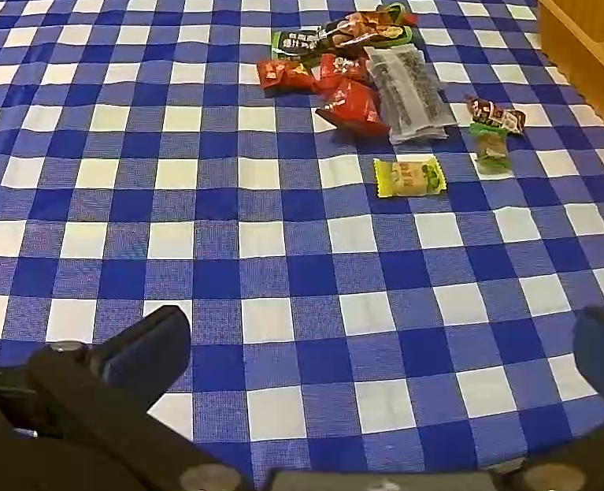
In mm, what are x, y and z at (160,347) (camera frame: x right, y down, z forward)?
(-30, 22, 122)

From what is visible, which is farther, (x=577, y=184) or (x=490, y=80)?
(x=490, y=80)

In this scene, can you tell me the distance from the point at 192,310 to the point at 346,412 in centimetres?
9.9

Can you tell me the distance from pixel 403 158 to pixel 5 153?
0.284 m

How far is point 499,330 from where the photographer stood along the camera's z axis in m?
0.318

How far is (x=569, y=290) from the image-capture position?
33.4 cm

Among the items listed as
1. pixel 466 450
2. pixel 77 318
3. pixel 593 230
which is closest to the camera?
pixel 466 450

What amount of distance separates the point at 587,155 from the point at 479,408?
235mm

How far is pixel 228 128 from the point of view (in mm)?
413

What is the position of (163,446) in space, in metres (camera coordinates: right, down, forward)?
(-0.019, 0.026, 0.073)

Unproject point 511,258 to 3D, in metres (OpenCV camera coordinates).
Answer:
(0.129, 0.010, 0.350)

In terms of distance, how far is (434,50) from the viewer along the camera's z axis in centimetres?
48.6

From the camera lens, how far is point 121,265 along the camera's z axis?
33.3cm

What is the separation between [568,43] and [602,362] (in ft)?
1.342

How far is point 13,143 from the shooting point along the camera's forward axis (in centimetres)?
38.5

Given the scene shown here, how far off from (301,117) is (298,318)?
0.169 metres

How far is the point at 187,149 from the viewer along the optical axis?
0.396 metres

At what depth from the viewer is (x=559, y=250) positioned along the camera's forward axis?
35.3 cm

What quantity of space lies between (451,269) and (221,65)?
0.250m

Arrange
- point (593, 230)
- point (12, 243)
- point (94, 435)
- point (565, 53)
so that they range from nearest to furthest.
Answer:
point (94, 435), point (12, 243), point (593, 230), point (565, 53)

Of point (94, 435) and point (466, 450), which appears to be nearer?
point (94, 435)

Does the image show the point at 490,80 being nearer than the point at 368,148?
No

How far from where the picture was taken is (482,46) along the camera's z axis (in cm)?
49.6
